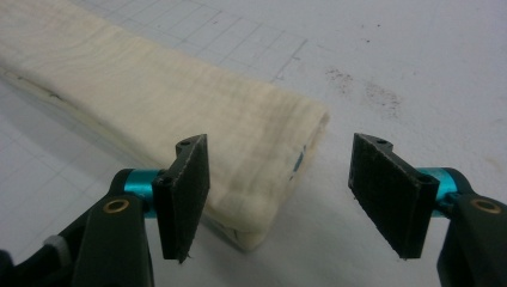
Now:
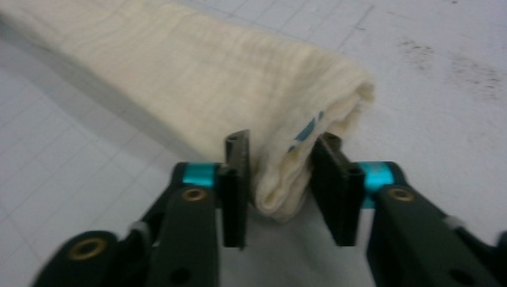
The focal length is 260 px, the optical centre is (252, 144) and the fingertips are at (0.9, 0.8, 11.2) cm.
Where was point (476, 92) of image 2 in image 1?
[383, 112]
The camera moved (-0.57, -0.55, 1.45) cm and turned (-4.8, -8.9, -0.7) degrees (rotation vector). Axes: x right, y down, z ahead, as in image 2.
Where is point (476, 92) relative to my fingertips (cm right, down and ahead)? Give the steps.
In image 1: (383, 112)
Lens distortion: small
Without the rotation = (383, 112) rotated by (4.8, 8.9, 0.7) degrees = (442, 87)
Shift in x = 442 - 476 = -34 px
Pixels from centre = 442 - 252 = 190 px
Depth = (focal length × move right - pixels from centre × move ahead) / shift = (260 × (-0.57) - 190 × 1.45) / (-34) = (-148.2 - 275.5) / (-34) = -423.7 / (-34) = 12.5 cm
Right of the camera = (x - centre x) × depth / focal length = (476 - 252) × 12.5 / 260 = 10.8 cm
Down from the camera = (y - centre y) × depth / focal length = (92 - 144) × 12.5 / 260 = -2.5 cm
From the fingertips = (right, down, depth) - fingertips = (10.8, -2.5, 12.5) - (0.9, 0.8, 11.2) = (9.9, -3.3, 1.3) cm
Would closing now pinch that exact spot? no
